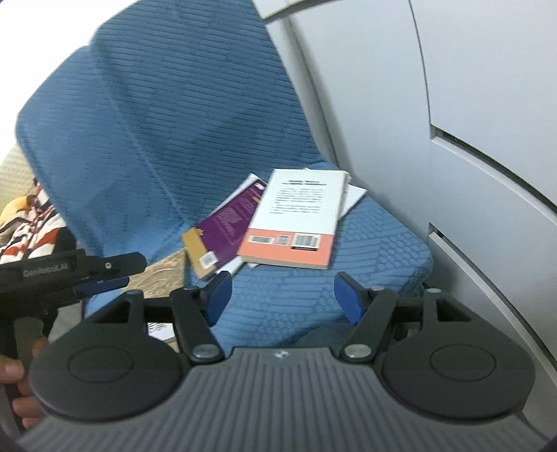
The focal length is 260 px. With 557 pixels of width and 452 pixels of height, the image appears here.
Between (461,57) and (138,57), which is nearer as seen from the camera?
(461,57)

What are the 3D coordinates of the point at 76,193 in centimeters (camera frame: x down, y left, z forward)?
(-4.7, 51.9, 50.3)

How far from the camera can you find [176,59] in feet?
1.335

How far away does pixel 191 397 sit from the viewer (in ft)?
0.129

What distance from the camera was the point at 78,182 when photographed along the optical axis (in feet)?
1.613

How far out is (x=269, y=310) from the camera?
0.335 meters

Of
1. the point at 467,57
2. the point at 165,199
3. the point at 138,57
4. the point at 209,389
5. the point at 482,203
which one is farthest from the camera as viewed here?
the point at 165,199

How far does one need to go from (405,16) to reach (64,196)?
791 millimetres

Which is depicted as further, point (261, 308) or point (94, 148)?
point (94, 148)

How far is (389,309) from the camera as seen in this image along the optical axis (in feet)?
0.246

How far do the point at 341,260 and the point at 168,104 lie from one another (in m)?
0.425

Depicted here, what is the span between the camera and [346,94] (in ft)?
1.571

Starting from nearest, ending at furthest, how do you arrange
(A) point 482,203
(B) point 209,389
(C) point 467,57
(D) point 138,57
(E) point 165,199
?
(B) point 209,389 < (C) point 467,57 < (A) point 482,203 < (D) point 138,57 < (E) point 165,199

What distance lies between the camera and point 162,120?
0.455 meters

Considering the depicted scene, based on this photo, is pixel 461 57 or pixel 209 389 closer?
pixel 209 389

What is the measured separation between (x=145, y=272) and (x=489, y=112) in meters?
0.641

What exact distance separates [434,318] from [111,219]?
696 millimetres

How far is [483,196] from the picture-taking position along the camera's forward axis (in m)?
0.269

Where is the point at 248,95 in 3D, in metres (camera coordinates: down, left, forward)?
(-0.235, 0.067, 0.479)

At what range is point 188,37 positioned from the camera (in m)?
0.392

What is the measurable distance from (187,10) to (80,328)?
0.539 m

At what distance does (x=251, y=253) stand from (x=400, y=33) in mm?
384

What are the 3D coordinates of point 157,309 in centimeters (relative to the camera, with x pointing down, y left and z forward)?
(3.5, 4.4, 8.0)
